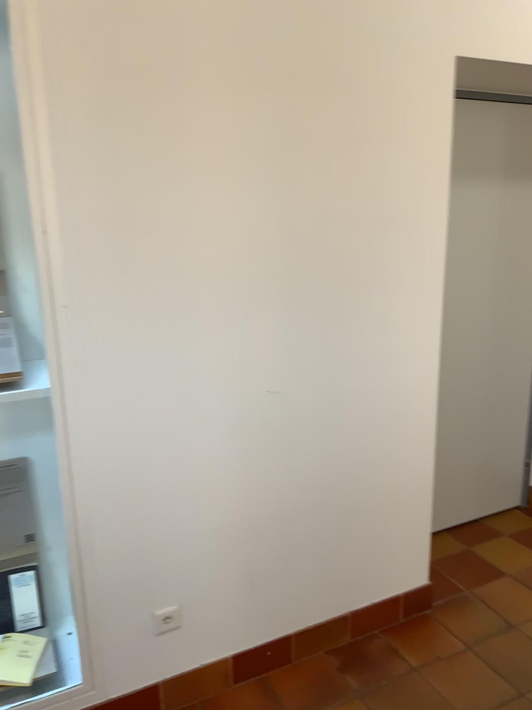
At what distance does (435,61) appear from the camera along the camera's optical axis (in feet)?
6.51

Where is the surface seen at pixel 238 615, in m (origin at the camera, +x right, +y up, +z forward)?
(-0.09, -0.94, 2.06)

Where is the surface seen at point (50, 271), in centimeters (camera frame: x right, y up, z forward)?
(-56, 20, 153)

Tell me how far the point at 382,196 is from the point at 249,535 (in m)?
1.23

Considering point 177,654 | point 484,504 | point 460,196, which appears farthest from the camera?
point 484,504

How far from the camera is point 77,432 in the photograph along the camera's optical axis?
65.4 inches

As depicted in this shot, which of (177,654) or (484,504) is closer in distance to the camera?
(177,654)

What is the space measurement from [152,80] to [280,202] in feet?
1.64

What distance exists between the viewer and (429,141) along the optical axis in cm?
202

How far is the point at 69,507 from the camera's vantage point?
5.57 feet

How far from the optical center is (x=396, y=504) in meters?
2.29

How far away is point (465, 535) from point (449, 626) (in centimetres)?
74

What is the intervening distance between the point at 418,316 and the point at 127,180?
1146 mm

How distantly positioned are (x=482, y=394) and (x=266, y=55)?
6.57 feet

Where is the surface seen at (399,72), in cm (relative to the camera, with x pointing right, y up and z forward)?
(44, 89, 191)

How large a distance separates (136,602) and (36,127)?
141 cm

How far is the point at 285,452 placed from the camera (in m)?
2.00

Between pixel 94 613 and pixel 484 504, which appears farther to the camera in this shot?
pixel 484 504

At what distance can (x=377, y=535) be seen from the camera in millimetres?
2279

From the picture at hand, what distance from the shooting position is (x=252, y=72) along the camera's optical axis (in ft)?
5.54

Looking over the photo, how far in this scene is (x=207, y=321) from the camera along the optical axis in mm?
1780

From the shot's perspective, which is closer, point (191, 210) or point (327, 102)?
point (191, 210)

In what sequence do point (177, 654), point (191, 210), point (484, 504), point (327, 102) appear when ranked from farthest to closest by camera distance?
point (484, 504)
point (177, 654)
point (327, 102)
point (191, 210)
